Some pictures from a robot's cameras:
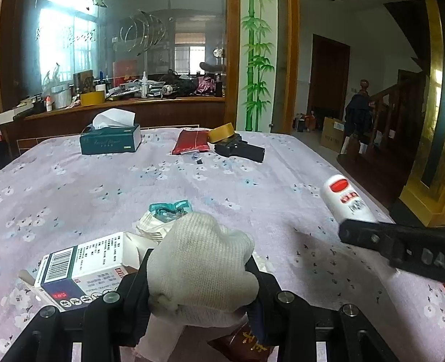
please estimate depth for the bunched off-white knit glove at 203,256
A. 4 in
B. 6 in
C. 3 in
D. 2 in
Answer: C.
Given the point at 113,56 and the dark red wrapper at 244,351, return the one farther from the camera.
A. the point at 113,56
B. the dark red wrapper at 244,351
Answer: A.
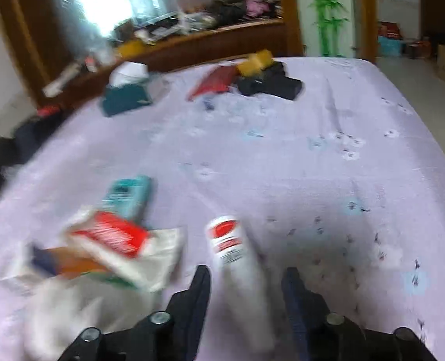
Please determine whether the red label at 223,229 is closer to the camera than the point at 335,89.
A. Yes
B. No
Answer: A.
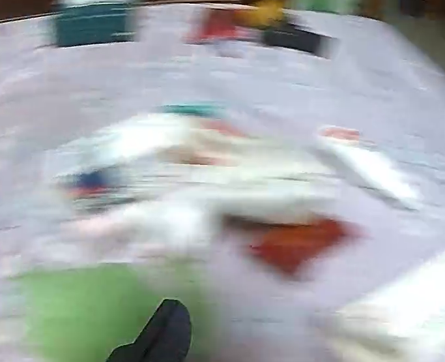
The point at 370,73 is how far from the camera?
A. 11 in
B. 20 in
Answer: B.
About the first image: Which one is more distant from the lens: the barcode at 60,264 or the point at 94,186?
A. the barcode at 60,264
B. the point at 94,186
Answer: B.
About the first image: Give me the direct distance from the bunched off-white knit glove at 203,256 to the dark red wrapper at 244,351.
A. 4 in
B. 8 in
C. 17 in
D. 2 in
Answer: A.
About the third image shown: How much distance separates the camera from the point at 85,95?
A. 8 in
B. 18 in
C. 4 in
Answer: B.
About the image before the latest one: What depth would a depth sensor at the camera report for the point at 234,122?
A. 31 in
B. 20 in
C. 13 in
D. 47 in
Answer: C.
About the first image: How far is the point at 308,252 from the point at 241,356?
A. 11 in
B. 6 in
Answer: B.
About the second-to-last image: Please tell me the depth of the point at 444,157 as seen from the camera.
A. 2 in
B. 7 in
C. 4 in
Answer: B.
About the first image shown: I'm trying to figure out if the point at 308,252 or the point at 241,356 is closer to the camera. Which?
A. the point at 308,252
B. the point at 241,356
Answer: B.
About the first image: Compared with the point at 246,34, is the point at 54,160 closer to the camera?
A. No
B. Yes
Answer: B.
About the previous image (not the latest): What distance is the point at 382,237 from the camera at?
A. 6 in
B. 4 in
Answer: A.
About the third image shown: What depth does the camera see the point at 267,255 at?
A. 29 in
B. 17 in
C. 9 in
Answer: C.
